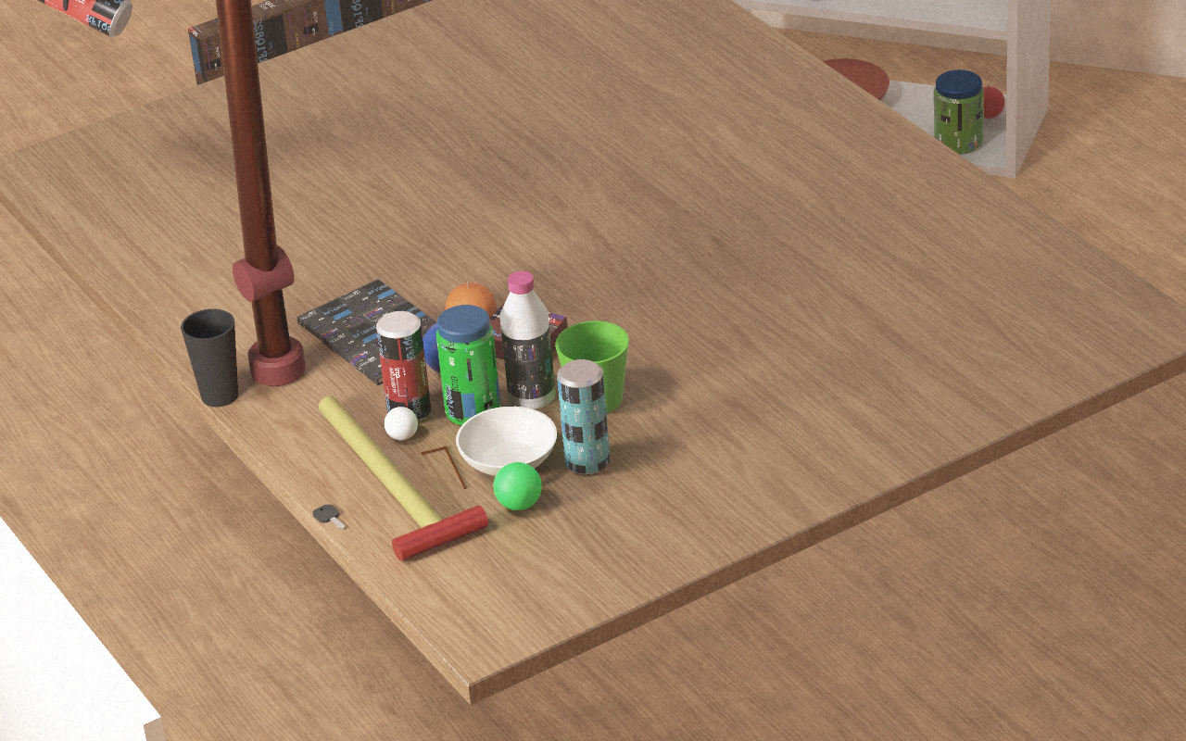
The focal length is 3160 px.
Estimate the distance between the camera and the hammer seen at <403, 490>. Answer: Roughly 12.0 ft.
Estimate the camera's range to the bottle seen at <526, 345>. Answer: Roughly 12.3 ft.
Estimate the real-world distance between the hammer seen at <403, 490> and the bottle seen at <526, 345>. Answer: Roughly 0.8 ft.
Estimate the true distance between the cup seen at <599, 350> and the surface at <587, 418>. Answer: Roughly 0.6 ft.
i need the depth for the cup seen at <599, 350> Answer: Roughly 12.5 ft.
